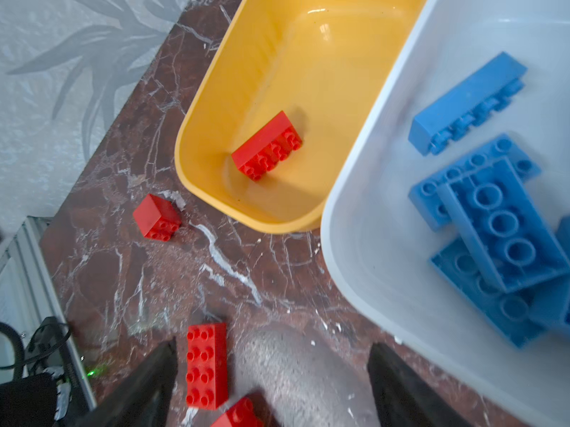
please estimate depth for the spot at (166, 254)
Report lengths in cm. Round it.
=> 28
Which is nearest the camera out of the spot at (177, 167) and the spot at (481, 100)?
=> spot at (481, 100)
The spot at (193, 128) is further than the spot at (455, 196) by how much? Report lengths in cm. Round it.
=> 8
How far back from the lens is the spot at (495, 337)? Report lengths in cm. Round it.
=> 16
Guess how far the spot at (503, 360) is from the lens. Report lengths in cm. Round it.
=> 15
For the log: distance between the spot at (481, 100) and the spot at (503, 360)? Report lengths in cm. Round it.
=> 15
